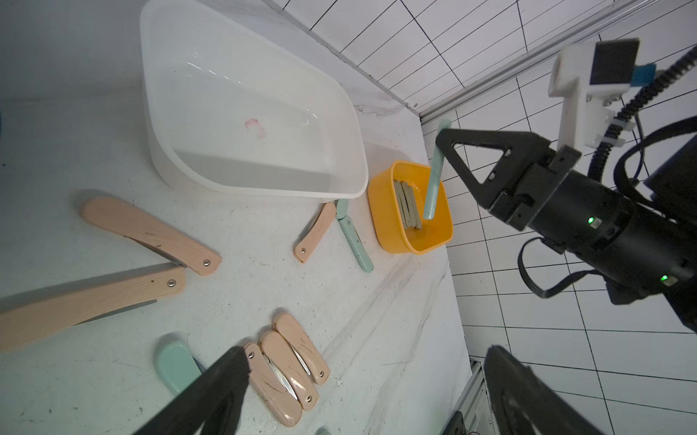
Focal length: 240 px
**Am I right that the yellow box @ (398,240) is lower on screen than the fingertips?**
no

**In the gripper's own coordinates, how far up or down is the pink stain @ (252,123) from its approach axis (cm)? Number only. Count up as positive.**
5.1

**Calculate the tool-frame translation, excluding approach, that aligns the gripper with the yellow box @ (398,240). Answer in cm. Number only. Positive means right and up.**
6.4, -13.3

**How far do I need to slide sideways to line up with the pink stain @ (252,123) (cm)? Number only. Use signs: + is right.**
-13.1

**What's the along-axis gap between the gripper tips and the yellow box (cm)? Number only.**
29.5

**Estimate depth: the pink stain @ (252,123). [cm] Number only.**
29.8

